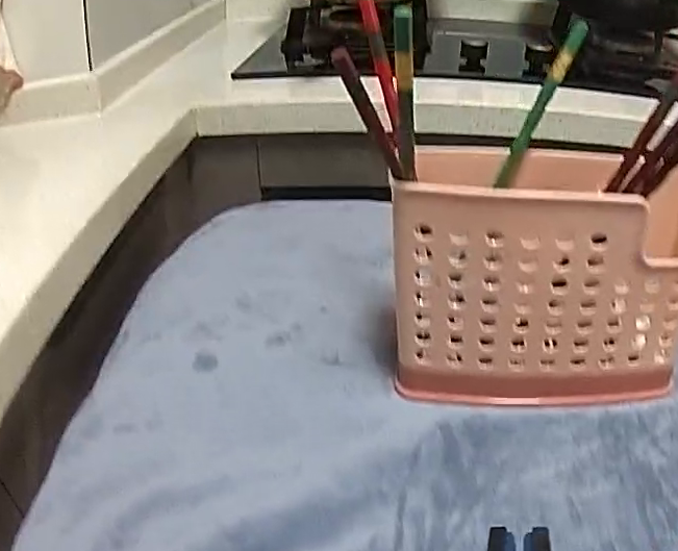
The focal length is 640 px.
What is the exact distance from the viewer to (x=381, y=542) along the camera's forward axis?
308 millimetres

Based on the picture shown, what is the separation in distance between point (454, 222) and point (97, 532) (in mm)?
262

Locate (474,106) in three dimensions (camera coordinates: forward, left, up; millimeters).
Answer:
(747, -154, 206)

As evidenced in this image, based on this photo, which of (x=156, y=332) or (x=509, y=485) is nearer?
(x=509, y=485)

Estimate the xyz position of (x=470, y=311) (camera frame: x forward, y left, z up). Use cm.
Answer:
(35.9, -7.5, -2.1)

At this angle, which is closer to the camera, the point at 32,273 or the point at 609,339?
the point at 609,339

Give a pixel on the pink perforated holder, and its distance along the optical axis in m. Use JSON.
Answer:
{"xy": [542, 296], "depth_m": 0.346}

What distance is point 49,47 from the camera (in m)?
0.755

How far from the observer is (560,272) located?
1.102ft

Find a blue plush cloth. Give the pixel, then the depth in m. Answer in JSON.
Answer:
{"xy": [208, 535], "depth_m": 0.319}

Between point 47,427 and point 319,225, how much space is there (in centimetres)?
30.3

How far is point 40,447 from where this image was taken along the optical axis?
1.511ft

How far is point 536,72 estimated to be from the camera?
0.859 meters

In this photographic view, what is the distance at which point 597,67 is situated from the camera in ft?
2.948

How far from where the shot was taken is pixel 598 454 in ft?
1.116

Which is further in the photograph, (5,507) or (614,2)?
(614,2)

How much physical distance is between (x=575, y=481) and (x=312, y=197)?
23.03 inches

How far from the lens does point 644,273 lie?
332 mm

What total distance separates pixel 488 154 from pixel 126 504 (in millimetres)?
295
